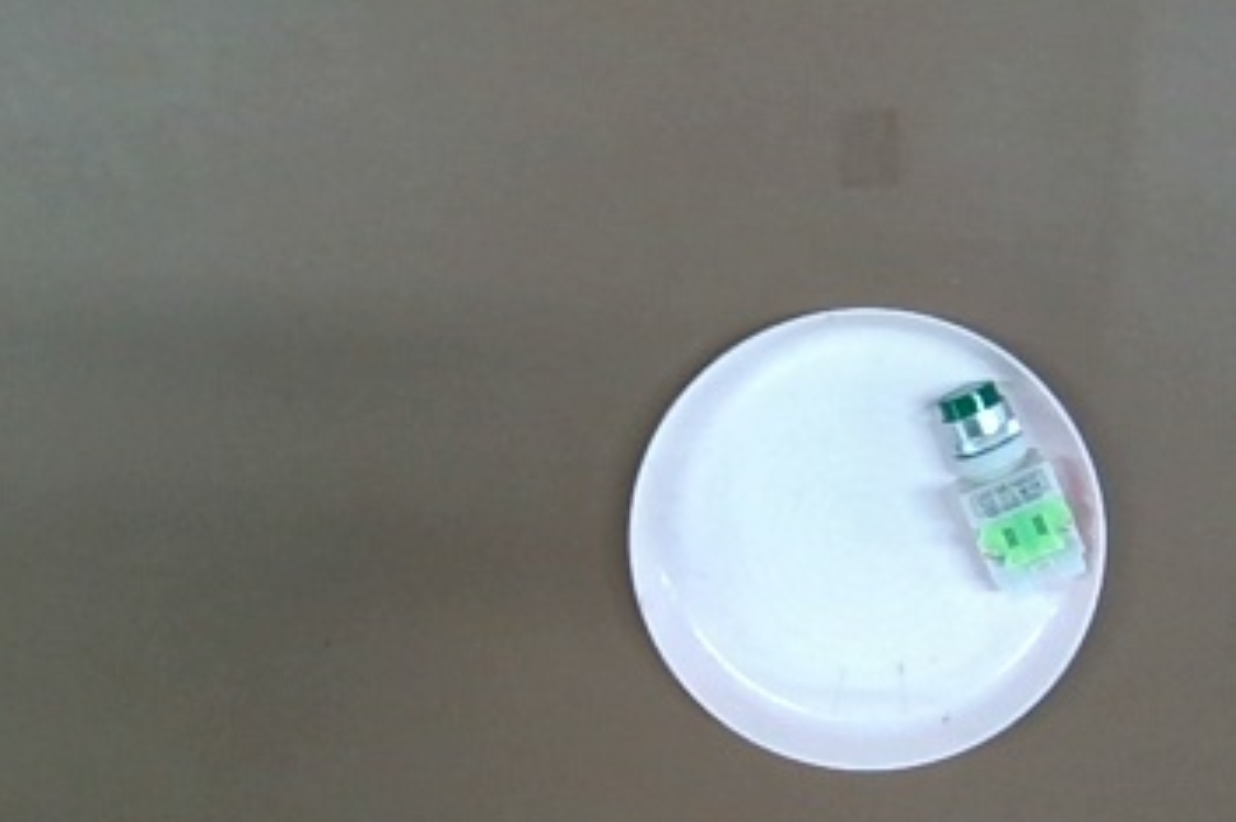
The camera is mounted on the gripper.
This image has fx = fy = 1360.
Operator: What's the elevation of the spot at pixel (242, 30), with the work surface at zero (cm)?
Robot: 0.0 cm.
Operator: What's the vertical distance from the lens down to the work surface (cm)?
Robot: 53.0 cm.
